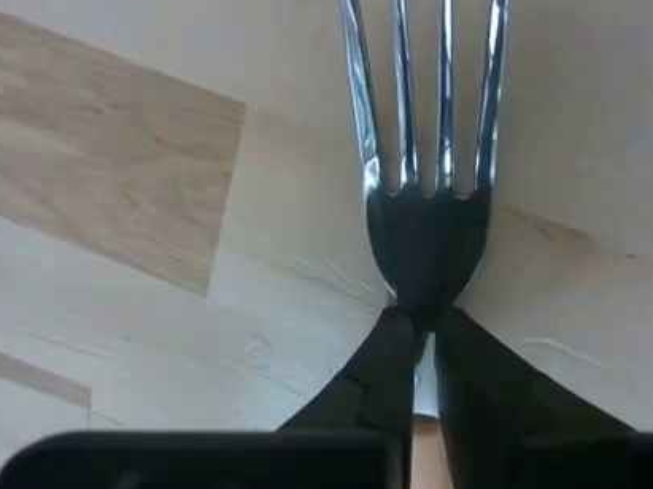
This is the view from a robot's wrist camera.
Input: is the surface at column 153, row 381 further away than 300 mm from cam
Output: no
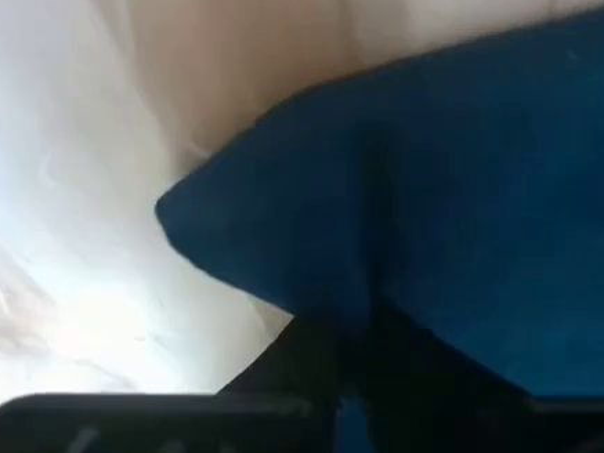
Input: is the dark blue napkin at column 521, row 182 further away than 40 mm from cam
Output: yes
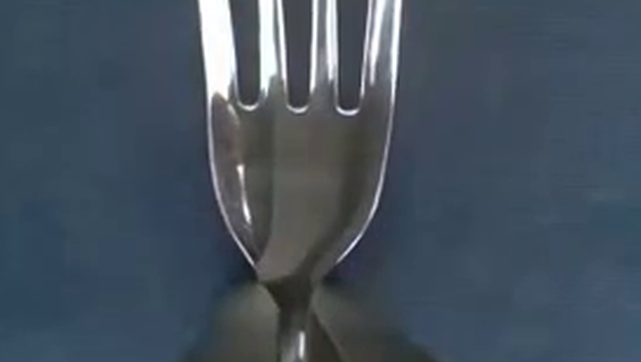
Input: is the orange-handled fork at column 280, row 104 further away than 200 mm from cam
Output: no
